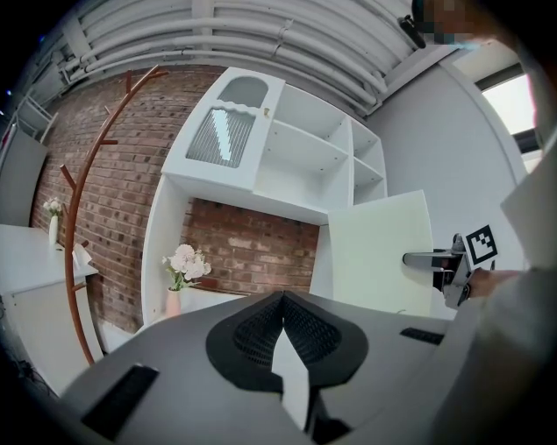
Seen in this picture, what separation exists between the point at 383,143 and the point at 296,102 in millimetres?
971

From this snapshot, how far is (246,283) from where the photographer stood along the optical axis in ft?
2.169

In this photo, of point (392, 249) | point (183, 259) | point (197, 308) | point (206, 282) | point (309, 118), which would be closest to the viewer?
point (392, 249)

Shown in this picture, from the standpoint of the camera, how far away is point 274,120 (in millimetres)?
454

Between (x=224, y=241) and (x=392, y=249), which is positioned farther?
(x=224, y=241)

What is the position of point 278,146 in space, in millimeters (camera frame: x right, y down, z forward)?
(-1, -372, 598)

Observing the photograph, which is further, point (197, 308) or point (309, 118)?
point (309, 118)

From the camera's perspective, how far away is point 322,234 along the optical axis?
0.686 meters

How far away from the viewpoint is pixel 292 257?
751 millimetres

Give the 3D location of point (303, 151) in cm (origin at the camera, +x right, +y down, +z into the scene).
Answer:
(12.4, -34.7, 60.0)

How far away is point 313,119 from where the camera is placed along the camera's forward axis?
0.677m

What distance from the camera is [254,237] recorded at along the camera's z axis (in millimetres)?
700

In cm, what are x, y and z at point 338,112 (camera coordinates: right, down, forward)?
(33.6, -62.9, 59.0)

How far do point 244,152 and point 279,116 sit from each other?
54.2cm

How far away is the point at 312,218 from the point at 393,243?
39.1 centimetres

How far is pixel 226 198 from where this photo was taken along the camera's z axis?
521mm

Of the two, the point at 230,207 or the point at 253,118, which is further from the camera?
the point at 230,207

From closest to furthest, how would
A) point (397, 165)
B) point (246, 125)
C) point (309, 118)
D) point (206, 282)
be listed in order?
point (246, 125), point (206, 282), point (309, 118), point (397, 165)

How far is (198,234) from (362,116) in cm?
195.7

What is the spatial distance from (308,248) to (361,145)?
0.806m

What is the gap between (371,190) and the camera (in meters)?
0.697

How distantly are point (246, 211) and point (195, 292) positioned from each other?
471 millimetres

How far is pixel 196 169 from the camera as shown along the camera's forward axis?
0.349 m
